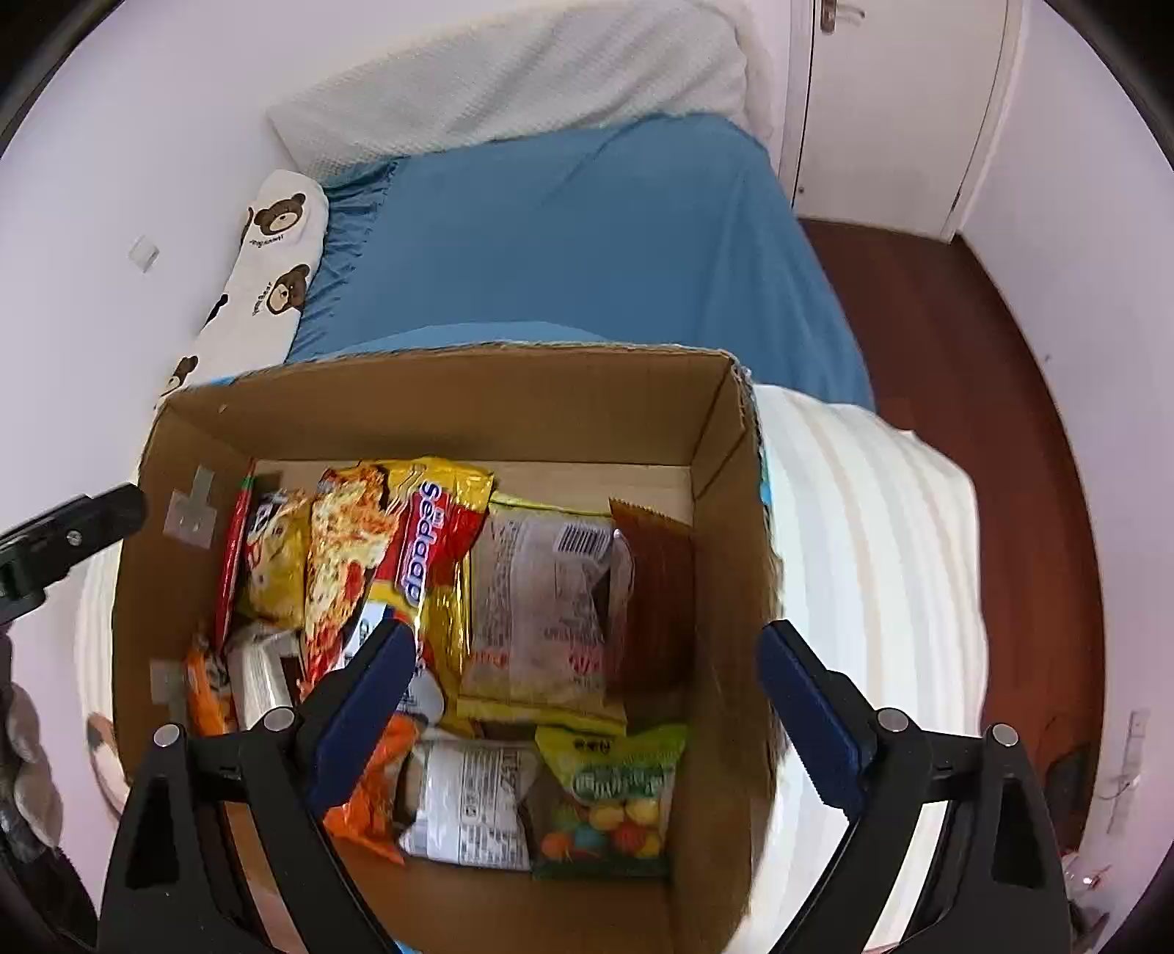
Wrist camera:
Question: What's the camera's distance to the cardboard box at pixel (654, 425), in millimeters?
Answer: 209 mm

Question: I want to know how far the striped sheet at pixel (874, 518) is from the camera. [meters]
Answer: 0.244 m

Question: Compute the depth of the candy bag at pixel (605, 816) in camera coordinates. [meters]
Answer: 0.173 m

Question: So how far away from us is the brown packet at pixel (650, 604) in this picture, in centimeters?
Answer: 19.2 cm

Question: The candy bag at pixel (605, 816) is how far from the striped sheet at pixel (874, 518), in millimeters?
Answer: 231 mm

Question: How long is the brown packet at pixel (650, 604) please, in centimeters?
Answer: 8.4 cm

